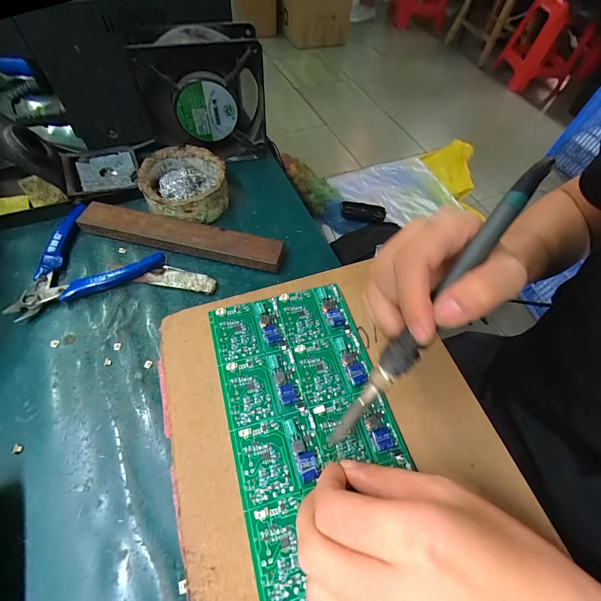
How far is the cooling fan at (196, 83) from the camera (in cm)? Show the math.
Opposite edges: (128, 63), (263, 63)
Actual size ~ 14.2 cm
Size in pixels = 263 - 128 = 135 px
Focal length ~ 320 px
Depth = focal length * actual size / size in pixels = 320 * 14.2 / 135 = 33.7 cm
